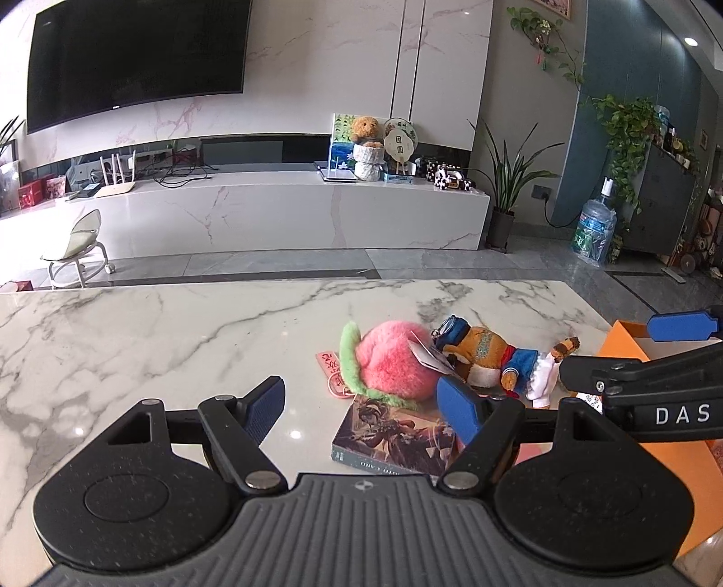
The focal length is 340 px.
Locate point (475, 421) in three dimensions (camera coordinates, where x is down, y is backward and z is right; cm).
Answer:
(3.7, -9.6, 3.5)

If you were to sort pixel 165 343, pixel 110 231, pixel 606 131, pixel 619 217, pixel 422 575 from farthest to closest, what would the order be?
pixel 619 217
pixel 606 131
pixel 110 231
pixel 165 343
pixel 422 575

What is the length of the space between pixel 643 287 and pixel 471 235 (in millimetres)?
1345

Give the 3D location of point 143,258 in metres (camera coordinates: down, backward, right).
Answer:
(-0.191, -1.283, -0.988)

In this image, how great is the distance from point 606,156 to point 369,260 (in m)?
1.98

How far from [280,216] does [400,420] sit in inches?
49.48

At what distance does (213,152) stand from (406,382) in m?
1.54

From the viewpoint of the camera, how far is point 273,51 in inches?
45.57

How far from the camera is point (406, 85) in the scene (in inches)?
54.27

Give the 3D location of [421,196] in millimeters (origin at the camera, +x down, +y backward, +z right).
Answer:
(-473, -1452, 264)

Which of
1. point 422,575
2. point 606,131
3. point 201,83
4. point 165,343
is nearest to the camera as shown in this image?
point 422,575

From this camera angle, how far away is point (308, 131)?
4.644 feet

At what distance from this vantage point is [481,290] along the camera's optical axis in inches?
19.54

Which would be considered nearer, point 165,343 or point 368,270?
point 165,343

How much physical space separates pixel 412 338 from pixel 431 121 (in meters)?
1.58

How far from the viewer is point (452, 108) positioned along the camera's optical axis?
1483 mm

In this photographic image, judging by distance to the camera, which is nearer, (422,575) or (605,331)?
(422,575)

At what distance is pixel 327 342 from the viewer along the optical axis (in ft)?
1.18

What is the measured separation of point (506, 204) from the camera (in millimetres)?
1638

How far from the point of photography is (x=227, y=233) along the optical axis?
4.409ft

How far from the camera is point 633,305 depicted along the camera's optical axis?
1.43 meters

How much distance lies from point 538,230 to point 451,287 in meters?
1.94

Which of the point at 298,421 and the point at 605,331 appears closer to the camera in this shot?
the point at 298,421
